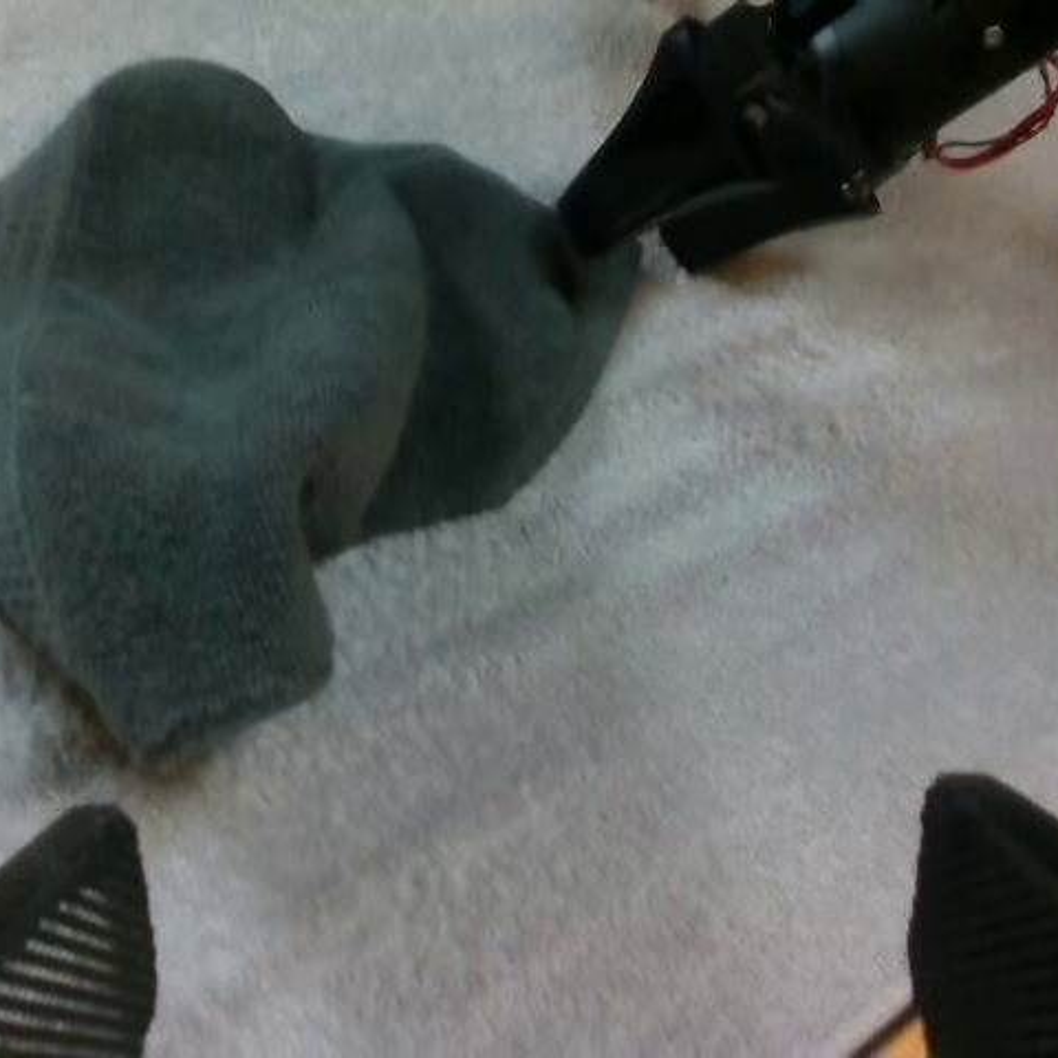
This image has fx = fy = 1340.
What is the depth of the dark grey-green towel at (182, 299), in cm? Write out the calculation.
Actual size ~ 15.7 cm
Opposite edges: (35, 152), (411, 528)
Size in the image = sqrt((411 - 35)**2 + (528 - 152)**2) = 532 px
Depth = focal length * actual size / size in the image = 1340 * 15.7 / 532 = 39.5 cm
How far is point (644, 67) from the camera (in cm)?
53.2
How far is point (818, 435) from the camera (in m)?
0.47
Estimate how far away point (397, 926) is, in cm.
34.8
